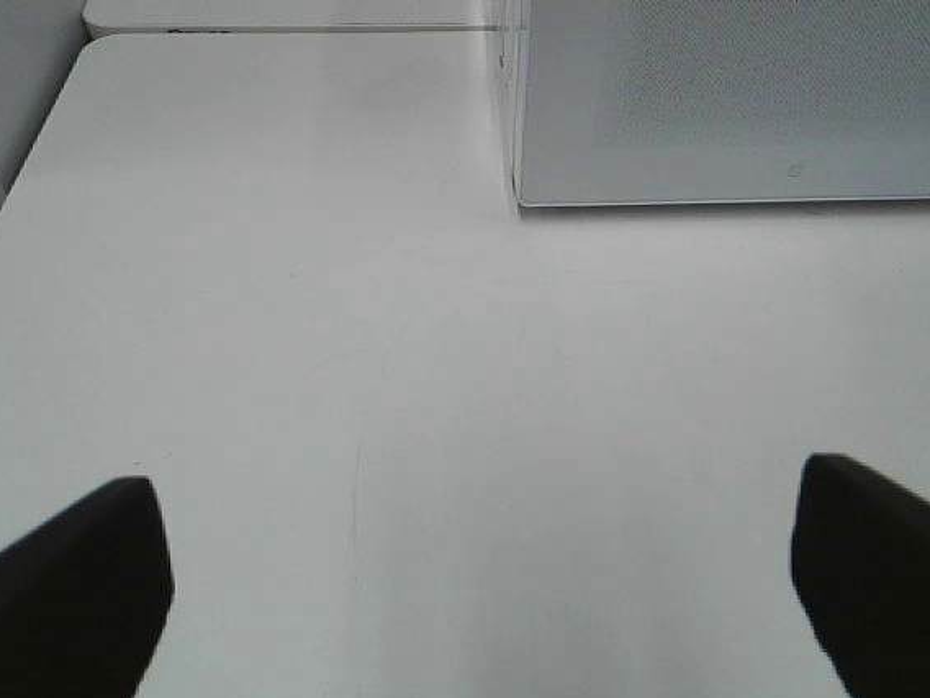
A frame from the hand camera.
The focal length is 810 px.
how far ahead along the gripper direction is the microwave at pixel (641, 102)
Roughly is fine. I'd say 39 cm.
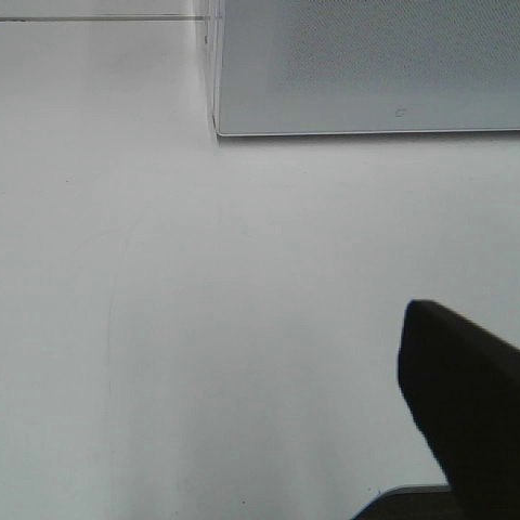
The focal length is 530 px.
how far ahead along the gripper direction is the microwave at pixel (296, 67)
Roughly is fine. I'd say 39 cm.
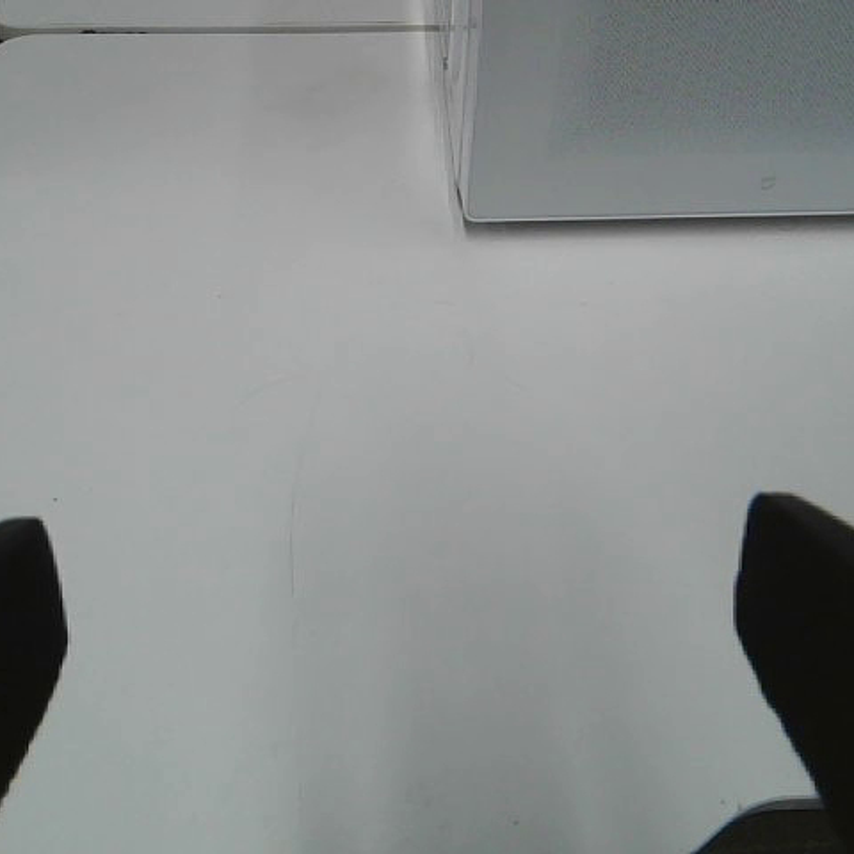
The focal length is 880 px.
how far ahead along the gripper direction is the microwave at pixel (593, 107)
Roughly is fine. I'd say 38 cm.
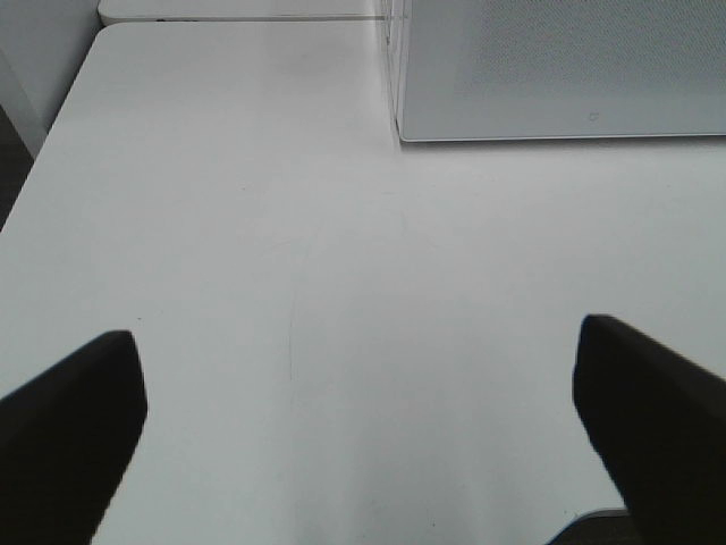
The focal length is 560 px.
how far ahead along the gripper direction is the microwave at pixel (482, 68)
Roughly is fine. I'd say 38 cm.
